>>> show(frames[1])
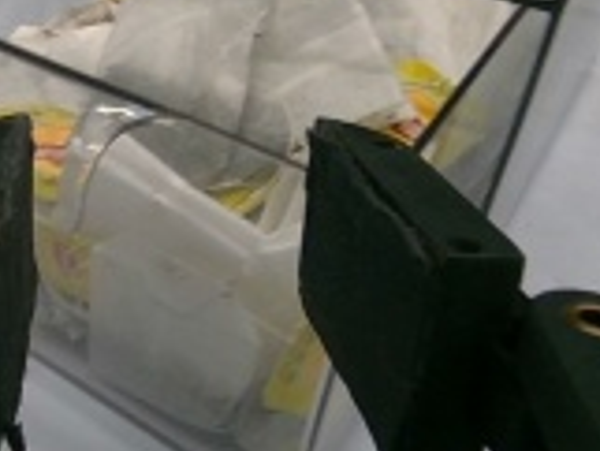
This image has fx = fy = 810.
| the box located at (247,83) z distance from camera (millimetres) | 195 |
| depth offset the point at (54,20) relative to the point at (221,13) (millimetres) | 35 |
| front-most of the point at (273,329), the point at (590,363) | point at (590,363) |
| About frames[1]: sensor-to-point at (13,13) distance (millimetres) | 231 |
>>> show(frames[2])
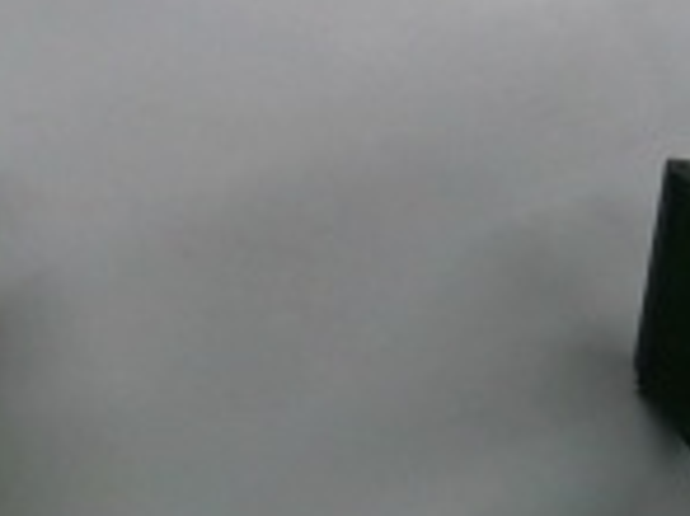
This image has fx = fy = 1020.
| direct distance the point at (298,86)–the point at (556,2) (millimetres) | 36 |
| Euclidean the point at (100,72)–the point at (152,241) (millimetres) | 24 |
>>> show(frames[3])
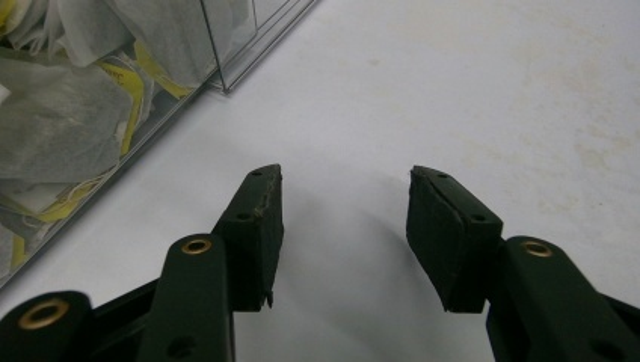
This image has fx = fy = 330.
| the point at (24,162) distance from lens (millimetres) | 91 |
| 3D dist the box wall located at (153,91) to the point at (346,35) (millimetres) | 103 |
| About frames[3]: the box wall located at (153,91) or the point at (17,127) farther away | box wall located at (153,91) |
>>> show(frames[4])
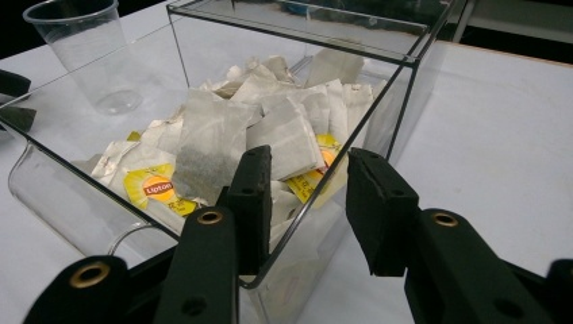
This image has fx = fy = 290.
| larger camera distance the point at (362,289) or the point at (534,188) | point at (534,188) |
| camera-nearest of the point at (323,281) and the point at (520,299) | point at (520,299) |
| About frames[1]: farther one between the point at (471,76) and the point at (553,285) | point at (553,285) |
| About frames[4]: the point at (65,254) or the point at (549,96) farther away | point at (549,96) |
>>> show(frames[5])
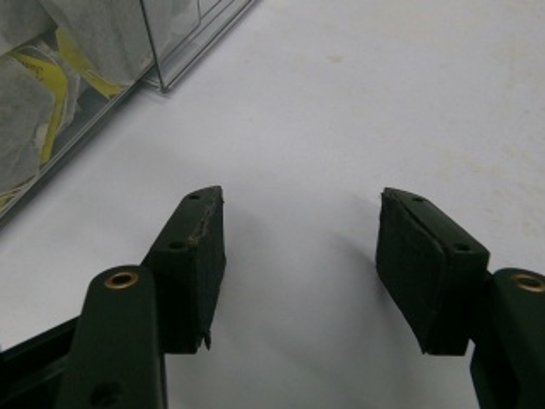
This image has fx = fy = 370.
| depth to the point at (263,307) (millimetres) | 104 |
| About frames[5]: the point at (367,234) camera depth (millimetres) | 101 |
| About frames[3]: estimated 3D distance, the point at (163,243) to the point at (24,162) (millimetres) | 44 |
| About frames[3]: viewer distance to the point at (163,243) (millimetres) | 110 |
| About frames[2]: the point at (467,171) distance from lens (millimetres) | 120 |
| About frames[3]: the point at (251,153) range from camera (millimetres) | 131 |
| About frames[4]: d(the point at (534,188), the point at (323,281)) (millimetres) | 176 |
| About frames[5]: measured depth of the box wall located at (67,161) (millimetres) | 124 |
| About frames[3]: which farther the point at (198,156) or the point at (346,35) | point at (346,35) |
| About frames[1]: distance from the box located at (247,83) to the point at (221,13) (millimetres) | 20 |
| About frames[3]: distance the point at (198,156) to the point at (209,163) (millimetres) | 6 |
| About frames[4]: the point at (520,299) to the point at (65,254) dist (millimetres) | 229 |
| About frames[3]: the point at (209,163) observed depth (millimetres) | 128 |
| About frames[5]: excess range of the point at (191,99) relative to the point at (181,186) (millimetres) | 30 |
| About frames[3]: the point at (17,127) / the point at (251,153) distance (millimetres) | 69 |
